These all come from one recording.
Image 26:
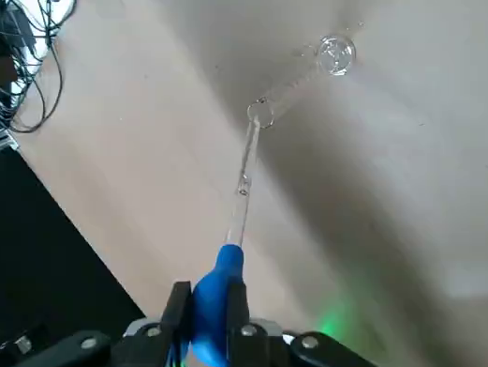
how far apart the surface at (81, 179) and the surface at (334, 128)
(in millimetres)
828
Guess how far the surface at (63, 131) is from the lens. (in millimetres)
1022
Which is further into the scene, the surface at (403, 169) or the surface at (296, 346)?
surface at (403, 169)
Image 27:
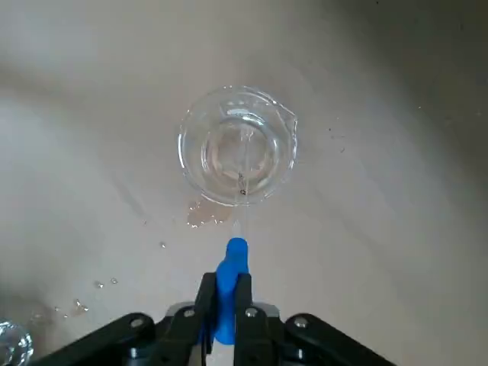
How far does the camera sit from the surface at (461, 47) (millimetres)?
338
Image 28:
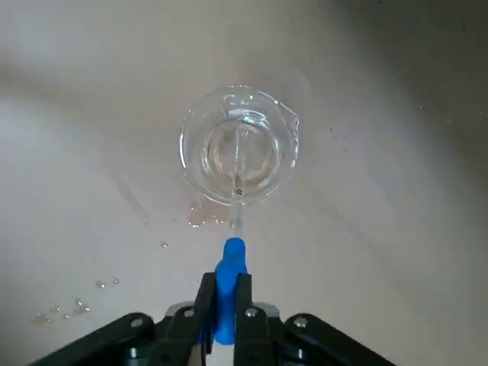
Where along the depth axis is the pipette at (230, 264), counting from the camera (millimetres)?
153
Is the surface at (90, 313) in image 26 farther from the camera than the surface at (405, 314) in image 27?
yes
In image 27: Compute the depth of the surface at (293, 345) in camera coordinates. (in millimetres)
99
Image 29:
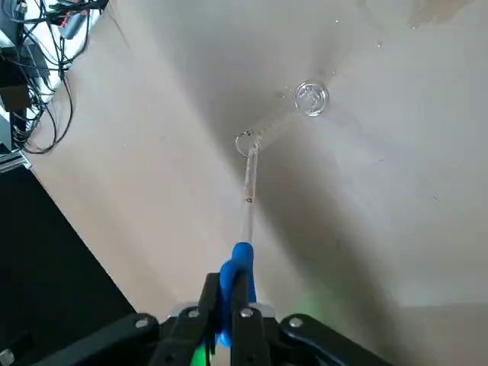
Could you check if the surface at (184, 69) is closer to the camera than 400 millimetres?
no
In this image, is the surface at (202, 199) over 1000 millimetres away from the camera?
no
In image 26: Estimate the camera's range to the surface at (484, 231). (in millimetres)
557
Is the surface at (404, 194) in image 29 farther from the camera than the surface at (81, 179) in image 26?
no
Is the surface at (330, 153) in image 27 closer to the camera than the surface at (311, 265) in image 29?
yes
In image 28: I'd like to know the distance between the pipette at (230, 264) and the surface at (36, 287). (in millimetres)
324
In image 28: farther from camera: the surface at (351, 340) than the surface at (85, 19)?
no
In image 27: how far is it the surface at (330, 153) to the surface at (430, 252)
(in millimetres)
168
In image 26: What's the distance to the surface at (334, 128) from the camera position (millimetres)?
594
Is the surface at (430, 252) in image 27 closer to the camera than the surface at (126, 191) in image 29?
yes
